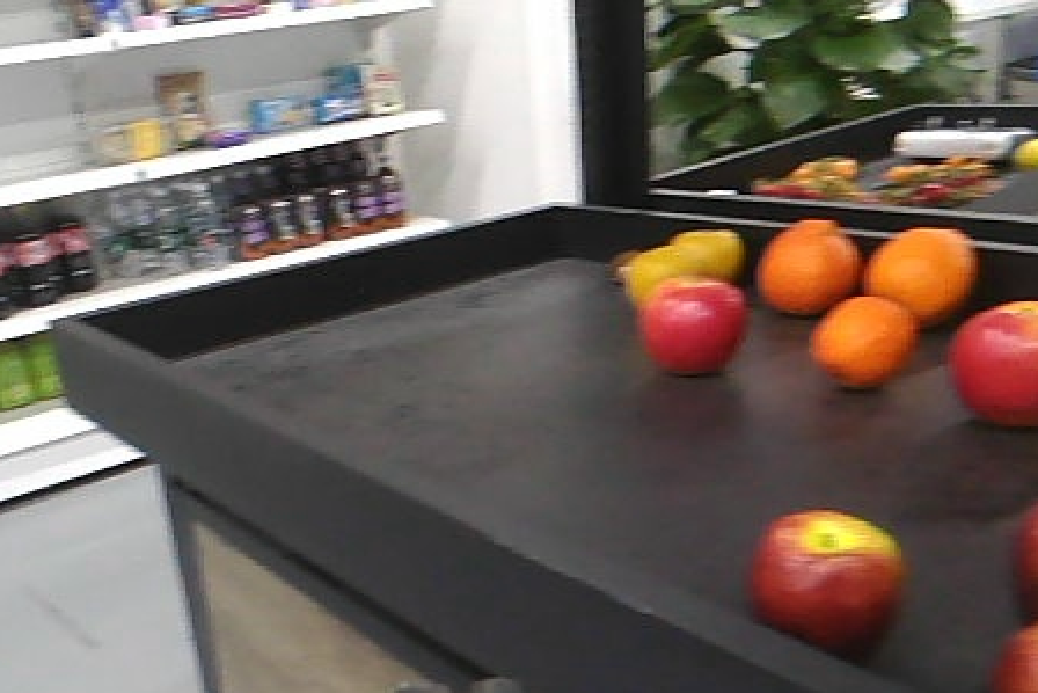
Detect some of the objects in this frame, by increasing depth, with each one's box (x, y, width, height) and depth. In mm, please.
red apple: [751, 510, 155, 148]; 554 mm
orange fruit: [811, 297, 107, 92]; 945 mm
red apple: [639, 276, 109, 99]; 1018 mm
orange fruit: [864, 227, 114, 97]; 1071 mm
orange fruit: [755, 218, 107, 97]; 1160 mm
yellow fruit: [623, 246, 70, 60]; 1222 mm
yellow fruit: [670, 229, 76, 54]; 1262 mm

